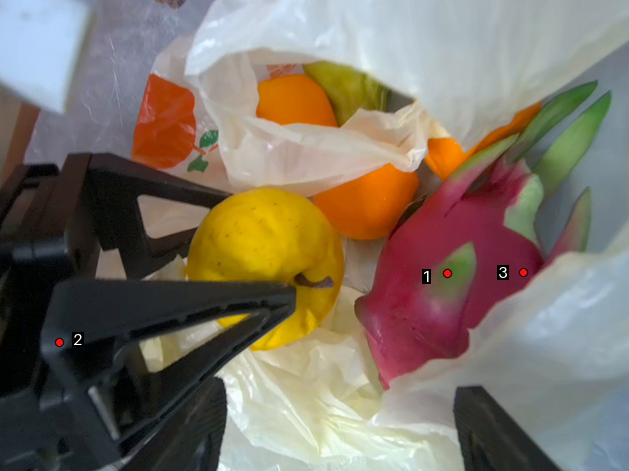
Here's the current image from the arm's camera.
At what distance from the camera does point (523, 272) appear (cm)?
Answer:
12.3
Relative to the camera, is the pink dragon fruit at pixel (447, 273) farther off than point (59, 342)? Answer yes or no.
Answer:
Yes.
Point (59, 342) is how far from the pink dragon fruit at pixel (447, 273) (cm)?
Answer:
12.7
